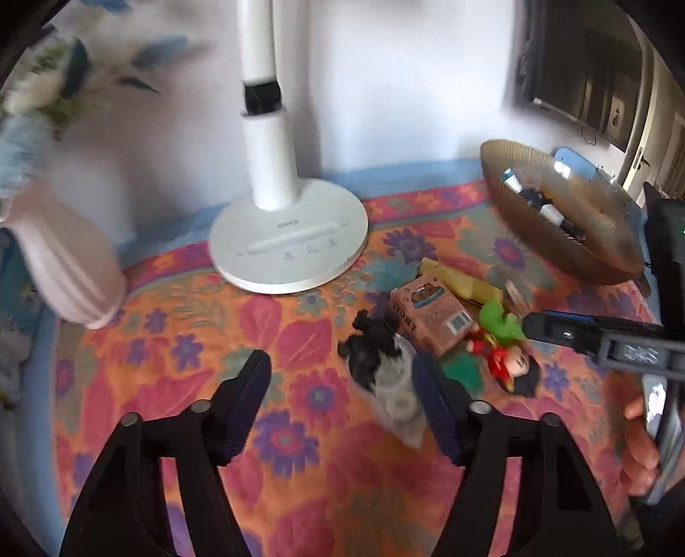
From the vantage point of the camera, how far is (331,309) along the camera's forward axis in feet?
0.662

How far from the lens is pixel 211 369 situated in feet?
0.551

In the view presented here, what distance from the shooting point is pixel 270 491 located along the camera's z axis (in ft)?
0.391

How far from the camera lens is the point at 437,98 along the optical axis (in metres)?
0.301

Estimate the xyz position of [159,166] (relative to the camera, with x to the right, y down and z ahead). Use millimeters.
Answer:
(-216, -144, 237)

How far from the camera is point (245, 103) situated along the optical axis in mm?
175

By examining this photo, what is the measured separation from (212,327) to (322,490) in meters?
0.143

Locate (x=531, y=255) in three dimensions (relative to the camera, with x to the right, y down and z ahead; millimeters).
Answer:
(218, -35, 239)

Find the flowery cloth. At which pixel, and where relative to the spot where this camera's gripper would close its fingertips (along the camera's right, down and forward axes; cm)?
(266, 334), offset (-5.4, 0.1, 5.7)

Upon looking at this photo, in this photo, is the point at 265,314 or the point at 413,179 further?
the point at 413,179

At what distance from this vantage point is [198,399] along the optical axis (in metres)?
0.153

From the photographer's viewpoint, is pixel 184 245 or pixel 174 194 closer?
pixel 184 245

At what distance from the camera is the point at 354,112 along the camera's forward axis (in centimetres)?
28.9

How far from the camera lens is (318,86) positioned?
9.69 inches

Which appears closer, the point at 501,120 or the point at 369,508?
the point at 369,508

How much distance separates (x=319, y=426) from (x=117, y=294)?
0.231 metres

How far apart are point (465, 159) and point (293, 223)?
35.7cm
